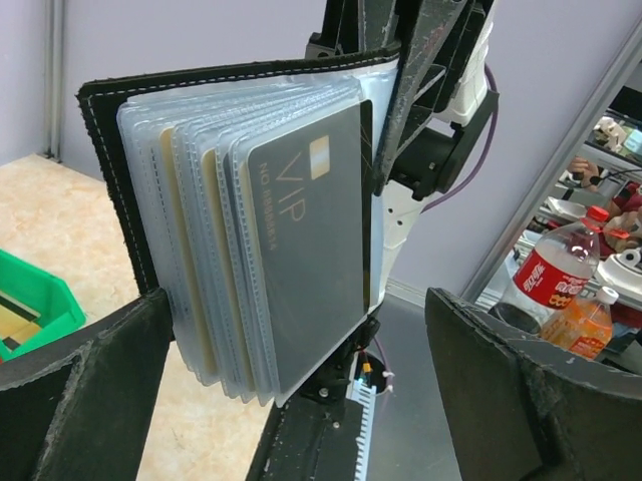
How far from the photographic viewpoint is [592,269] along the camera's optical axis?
2.545 feet

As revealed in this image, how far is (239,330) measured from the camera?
0.13m

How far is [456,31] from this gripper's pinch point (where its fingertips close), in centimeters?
13.5

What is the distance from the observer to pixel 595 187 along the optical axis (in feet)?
3.28

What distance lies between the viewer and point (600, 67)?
2.410 feet

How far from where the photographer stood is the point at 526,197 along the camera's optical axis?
845mm

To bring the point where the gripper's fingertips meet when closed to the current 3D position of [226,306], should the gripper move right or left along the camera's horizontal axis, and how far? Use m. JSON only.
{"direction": "left", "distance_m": 0.020}

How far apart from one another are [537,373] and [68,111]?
1.12 meters

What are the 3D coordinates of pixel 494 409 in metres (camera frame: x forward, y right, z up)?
(0.098, 0.038, -0.037)

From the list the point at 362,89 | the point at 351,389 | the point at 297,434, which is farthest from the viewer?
the point at 351,389

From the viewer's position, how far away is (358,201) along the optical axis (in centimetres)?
14.9

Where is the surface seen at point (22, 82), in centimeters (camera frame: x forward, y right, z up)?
(85.1, -61.5, 32.6)

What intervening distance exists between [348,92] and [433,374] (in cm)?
73.4

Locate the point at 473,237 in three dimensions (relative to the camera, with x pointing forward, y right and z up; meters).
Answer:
(0.908, 0.313, 0.005)

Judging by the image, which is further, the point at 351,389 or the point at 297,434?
the point at 351,389

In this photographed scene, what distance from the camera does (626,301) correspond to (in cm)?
131.6

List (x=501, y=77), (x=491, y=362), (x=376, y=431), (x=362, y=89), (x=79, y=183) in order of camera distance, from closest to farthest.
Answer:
(x=491, y=362) < (x=362, y=89) < (x=376, y=431) < (x=501, y=77) < (x=79, y=183)

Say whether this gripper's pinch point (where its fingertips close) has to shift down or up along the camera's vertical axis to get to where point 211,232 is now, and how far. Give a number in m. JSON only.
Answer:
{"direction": "up", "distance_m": 0.021}

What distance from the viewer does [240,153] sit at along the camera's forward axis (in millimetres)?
101

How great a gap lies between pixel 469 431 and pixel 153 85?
0.12 m

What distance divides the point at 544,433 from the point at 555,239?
81.9cm

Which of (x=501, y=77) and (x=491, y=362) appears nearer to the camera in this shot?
(x=491, y=362)

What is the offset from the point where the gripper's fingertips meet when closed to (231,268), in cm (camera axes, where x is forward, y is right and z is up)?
(-3.1, -1.7, 1.2)

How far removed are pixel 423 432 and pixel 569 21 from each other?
0.69 metres

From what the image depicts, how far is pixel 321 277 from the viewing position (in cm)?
14.5

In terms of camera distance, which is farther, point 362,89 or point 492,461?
point 362,89

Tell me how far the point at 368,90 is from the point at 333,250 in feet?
0.18
